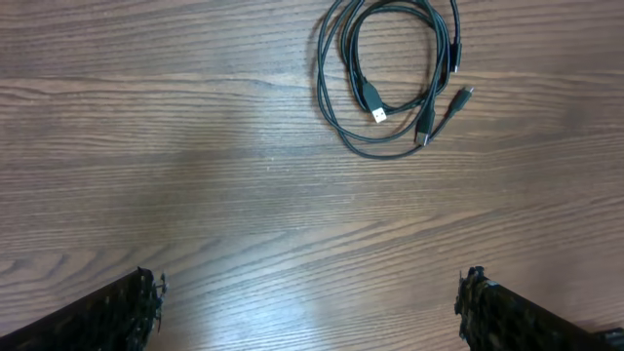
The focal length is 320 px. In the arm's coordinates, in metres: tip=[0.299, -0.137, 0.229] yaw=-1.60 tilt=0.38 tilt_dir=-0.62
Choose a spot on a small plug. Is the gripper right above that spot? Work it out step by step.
Small plug: at (371, 97)
Spot straight below the gripper: (262, 177)
Error right in the image ≈ 0.109 m
Error up in the image ≈ 0.081 m
Image right, in the arm's axes = (cos(yaw), sin(yaw)) = (cos(-1.60), sin(-1.60)) = (-0.029, -1.000)
Image up, in the arm's axes = (-sin(yaw), cos(yaw)) = (1.000, -0.029)
Move = error right * image right + error up * image up = 0.109 * (-0.029, -1.000) + 0.081 * (1.000, -0.029) = (0.078, -0.111) m
New position = tip + move = (0.299, -0.137) + (0.078, -0.111) = (0.377, -0.248) m
Length of the move = sqrt(0.078^2 + (-0.111)^2) = 0.136 m
Lined up (within 0.02 m)? 0.136 >= 0.02, so no
